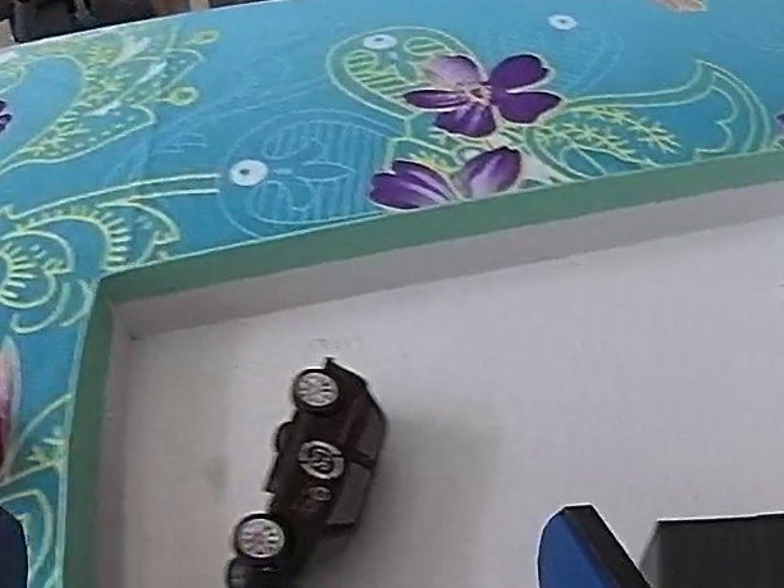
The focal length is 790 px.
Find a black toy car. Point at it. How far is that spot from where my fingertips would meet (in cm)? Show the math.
Where the fingertips would meet: pixel (283, 524), depth ≈ 12.9 cm
Black toy car: pixel (327, 447), depth ≈ 19.6 cm
Ahead = object depth − fingertip depth = 19.6 − 12.9 = 6.7 cm
Right of the fingertips ≈ 1.2 cm
Down from the fingertips ≈ -0.1 cm
Distance = √(ahead² + right² + down²) = √(6.7² + 1.2² + (-0.1)²) = 6.8 cm
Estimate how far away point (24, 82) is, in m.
0.390
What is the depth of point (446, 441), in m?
0.225
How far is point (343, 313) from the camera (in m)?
0.263
